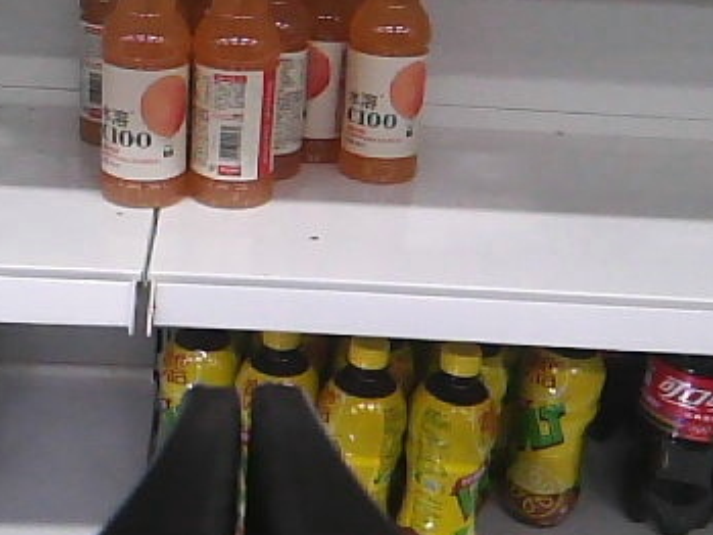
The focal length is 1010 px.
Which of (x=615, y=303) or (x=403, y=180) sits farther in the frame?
(x=403, y=180)

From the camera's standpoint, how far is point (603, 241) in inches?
29.66

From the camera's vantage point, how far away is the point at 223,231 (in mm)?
700

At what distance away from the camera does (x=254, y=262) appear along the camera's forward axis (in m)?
0.66

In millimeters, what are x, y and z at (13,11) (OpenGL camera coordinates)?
(-308, 231, -875)

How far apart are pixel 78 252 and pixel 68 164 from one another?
15.5 cm

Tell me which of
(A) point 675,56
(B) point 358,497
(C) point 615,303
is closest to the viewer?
(B) point 358,497

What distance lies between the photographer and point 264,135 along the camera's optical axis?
72.5 cm

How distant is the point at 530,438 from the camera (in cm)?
88.6

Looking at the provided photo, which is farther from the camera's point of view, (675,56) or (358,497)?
(675,56)

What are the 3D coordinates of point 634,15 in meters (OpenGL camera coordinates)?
(0.250, 0.230, -0.944)

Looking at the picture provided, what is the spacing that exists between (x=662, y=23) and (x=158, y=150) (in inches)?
19.78

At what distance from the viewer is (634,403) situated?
0.96 m

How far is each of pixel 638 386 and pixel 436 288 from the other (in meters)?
0.37

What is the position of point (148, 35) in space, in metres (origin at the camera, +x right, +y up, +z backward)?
(-0.142, 0.158, -0.673)

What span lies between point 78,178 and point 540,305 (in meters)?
0.35

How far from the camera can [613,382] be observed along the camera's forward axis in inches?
38.13

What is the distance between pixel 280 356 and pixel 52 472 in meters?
0.28

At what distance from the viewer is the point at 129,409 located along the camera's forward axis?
3.301ft

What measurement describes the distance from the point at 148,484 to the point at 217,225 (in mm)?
623

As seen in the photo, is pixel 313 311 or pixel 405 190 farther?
pixel 405 190

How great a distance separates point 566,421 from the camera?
87.6 centimetres

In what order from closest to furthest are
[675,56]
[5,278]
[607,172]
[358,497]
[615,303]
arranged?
[358,497] < [5,278] < [615,303] < [607,172] < [675,56]
